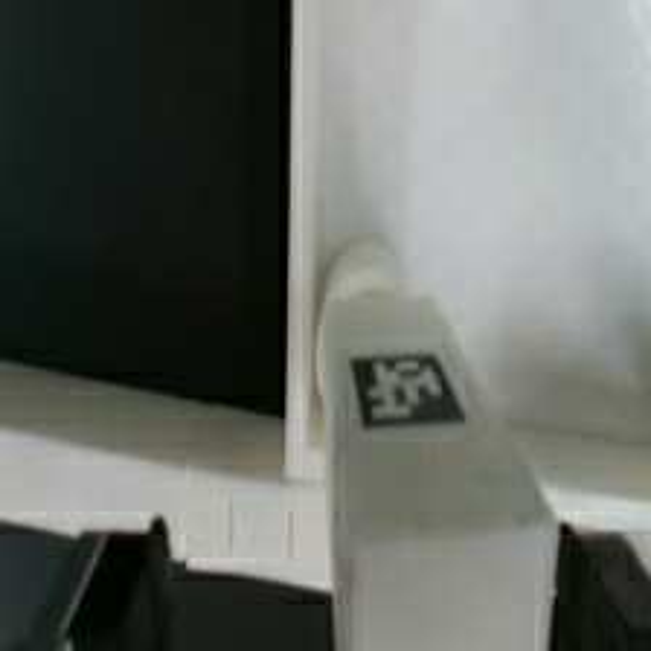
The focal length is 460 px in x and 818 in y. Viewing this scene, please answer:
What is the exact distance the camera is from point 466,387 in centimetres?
9.6

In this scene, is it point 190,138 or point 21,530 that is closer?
point 190,138

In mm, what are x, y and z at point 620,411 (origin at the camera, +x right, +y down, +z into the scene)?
(106, 19, 168)

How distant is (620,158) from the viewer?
153 millimetres

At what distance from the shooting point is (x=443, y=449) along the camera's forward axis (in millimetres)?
82

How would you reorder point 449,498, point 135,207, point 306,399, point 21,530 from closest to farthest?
point 449,498
point 306,399
point 135,207
point 21,530

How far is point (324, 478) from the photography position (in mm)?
152

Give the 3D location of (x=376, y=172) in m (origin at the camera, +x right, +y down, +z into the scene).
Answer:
(0.016, -0.029, 0.161)

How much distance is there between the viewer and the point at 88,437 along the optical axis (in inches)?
6.38

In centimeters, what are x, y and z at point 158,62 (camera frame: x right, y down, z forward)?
(-6.0, -5.1, 16.1)

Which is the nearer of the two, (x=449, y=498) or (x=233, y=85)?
(x=449, y=498)

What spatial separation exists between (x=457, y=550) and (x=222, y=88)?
0.13m

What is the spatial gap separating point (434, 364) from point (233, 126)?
0.309ft

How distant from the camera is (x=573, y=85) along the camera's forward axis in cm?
15.1

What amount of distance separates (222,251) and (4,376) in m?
0.09

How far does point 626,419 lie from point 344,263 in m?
0.11

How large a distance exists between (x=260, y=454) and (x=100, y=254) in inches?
2.98

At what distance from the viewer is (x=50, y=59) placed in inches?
6.45

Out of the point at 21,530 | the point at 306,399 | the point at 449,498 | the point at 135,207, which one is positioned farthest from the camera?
the point at 21,530

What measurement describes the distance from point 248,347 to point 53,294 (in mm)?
77

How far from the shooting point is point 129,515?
6.27 inches

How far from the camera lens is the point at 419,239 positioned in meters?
0.16

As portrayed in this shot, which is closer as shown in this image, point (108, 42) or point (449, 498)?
point (449, 498)
